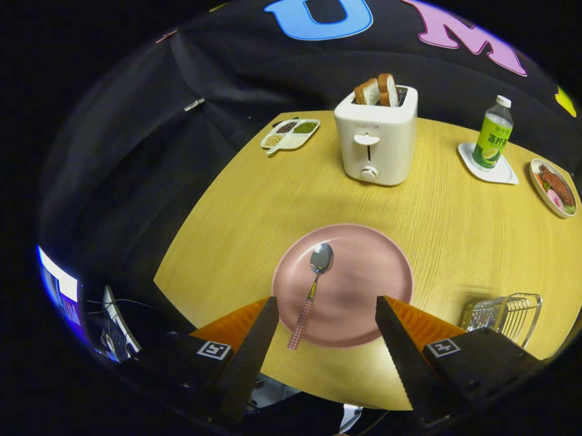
> What is the distance between the spot at (467, 122) and the spot at (431, 91), measured point to point? In m, please.
0.169
> Along the viewing direction, how far away is the pink plate? In m, please.
0.259
> Is a divided snack tray visible? (Y/N)
Y
> Is the spot at (262, 108) further away from the camera than the spoon? (Y/N)
Y
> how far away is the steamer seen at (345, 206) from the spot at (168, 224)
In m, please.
no steamer in view
> Work out how much farther the spot at (185, 253) lies from the camera than the white toaster seen at (377, 142) does. In m, please.
0.175
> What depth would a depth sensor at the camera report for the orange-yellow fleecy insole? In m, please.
no orange-yellow fleecy insole in this image
